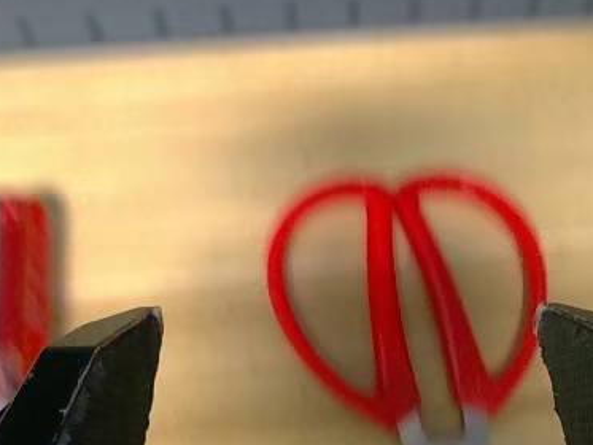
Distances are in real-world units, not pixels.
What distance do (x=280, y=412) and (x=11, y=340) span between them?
0.082 meters

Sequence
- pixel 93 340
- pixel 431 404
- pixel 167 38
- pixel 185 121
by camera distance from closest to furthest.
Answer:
1. pixel 93 340
2. pixel 431 404
3. pixel 185 121
4. pixel 167 38

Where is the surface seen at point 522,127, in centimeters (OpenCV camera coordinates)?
(8.3, -3.5, 23.4)

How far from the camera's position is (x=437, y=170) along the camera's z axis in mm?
224

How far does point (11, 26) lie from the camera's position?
250mm

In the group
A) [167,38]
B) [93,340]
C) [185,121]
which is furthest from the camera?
[167,38]

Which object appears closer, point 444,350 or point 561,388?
point 561,388

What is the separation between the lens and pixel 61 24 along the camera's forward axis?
25.4 cm

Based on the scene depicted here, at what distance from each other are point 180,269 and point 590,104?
16.5cm

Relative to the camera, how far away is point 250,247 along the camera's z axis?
0.207 m

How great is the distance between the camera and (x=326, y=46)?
254 millimetres

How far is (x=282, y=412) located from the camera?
17.8 cm

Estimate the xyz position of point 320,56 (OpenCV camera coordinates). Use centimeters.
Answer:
(0.9, -6.5, 25.1)

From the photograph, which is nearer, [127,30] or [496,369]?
[496,369]

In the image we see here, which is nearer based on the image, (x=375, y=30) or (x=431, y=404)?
(x=431, y=404)

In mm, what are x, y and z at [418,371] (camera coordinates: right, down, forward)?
(37, 45, 187)

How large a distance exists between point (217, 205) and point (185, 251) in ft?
0.066

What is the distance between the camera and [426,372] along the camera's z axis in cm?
18.7

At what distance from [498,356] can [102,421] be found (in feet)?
0.473

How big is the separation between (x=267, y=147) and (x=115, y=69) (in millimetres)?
68

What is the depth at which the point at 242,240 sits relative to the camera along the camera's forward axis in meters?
0.207

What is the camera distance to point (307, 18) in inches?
10.34

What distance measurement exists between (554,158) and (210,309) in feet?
0.438
